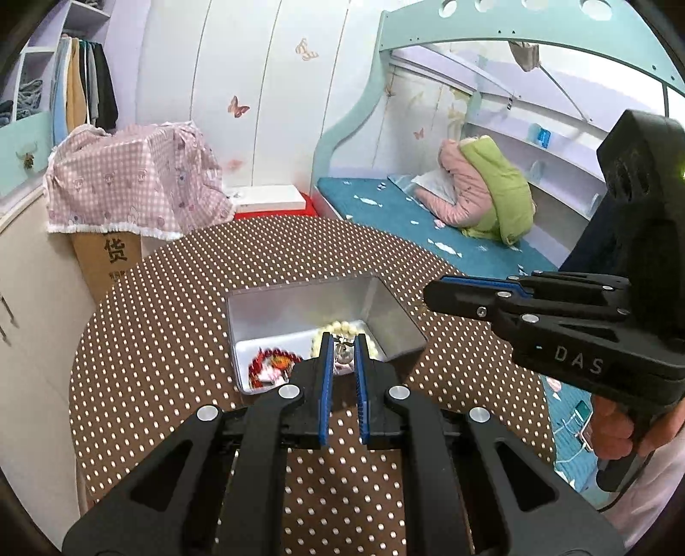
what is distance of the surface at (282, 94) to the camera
roughly 47.8 in

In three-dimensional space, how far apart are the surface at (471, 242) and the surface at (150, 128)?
roughly 64.6 in

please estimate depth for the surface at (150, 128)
roughly 30.6 in

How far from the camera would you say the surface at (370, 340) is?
roughly 10.5 in

